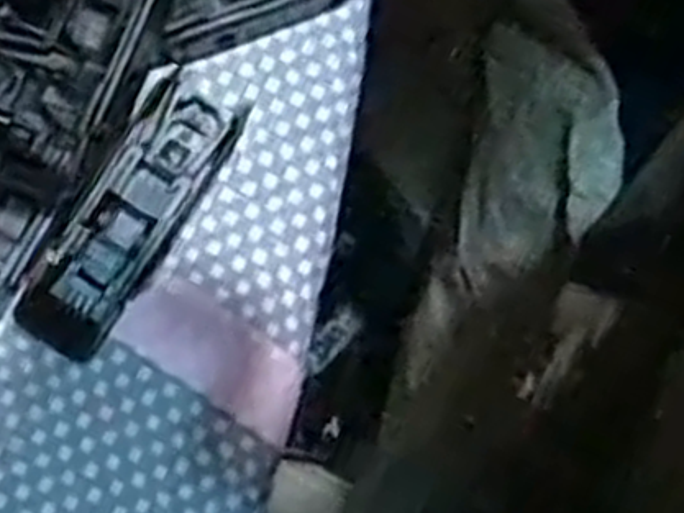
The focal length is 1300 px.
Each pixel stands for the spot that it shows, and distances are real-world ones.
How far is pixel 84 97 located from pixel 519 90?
33.4cm

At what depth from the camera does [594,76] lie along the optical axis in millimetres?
546

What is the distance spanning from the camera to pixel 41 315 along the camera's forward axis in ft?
0.929

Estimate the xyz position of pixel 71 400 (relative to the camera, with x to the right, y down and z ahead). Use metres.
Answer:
(-0.059, 0.032, 0.285)

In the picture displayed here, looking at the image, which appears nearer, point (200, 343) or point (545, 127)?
point (200, 343)

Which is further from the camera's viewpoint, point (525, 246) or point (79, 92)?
point (525, 246)

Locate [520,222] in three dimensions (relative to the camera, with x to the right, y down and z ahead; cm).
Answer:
(8.0, -1.6, 59.6)

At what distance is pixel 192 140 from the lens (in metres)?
0.290

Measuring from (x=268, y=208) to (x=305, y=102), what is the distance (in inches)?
1.04

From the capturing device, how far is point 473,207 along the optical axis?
24.43 inches

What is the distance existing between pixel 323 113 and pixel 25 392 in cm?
9.2

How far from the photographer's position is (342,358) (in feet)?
2.817

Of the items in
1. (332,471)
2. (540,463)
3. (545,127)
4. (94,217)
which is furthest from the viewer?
(332,471)

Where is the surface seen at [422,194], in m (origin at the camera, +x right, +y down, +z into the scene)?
(0.050, -0.039, 0.820)

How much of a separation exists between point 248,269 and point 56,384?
0.049 metres

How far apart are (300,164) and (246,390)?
0.172ft

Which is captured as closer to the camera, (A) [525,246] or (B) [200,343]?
(B) [200,343]

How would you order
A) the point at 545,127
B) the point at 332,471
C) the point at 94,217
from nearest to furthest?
the point at 94,217 → the point at 545,127 → the point at 332,471

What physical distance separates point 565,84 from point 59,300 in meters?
0.328

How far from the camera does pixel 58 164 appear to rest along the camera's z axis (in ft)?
0.911

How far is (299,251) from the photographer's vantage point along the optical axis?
0.295m

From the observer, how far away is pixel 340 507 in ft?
2.669

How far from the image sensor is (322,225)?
29.6 cm
